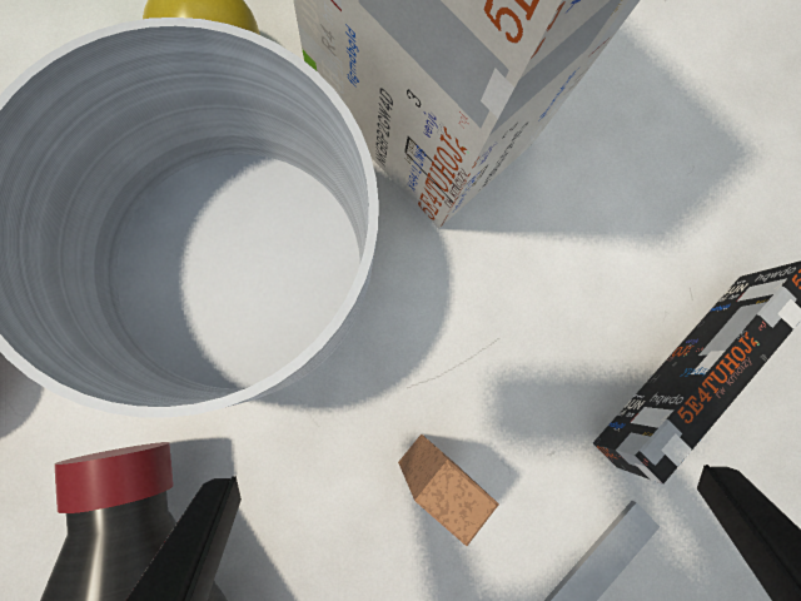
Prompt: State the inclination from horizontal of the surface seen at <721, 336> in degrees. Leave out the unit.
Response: 90

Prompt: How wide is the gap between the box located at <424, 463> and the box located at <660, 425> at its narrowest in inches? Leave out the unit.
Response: 2.1

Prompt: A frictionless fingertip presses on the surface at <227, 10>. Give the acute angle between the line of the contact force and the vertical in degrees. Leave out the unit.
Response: 38

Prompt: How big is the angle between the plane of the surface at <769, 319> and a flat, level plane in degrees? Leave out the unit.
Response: 0

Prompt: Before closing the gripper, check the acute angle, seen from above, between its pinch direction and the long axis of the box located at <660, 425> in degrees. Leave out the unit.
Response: 43

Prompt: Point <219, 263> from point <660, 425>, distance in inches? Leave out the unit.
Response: 6.3

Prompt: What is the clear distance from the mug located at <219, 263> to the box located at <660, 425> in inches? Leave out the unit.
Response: 3.9

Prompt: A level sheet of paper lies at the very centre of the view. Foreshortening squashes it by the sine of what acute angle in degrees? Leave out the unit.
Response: 81

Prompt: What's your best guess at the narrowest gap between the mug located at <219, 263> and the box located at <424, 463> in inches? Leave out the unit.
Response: 1.6

